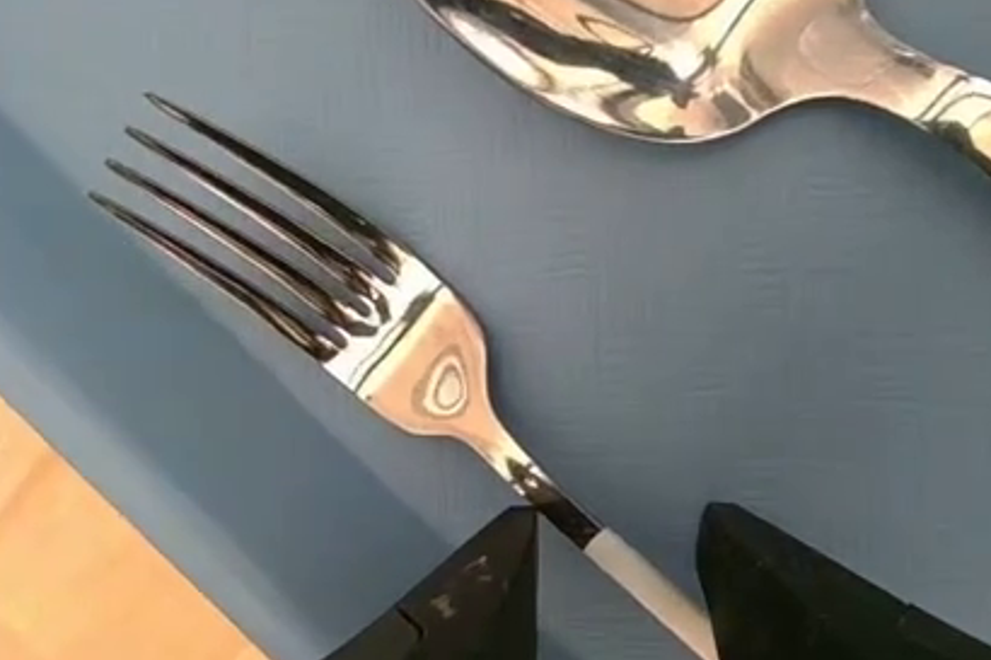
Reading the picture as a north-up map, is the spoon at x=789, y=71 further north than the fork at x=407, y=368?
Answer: yes
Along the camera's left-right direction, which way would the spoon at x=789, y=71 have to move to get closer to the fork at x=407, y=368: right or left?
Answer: left
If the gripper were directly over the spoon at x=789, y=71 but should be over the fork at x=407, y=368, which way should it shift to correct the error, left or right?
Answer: left
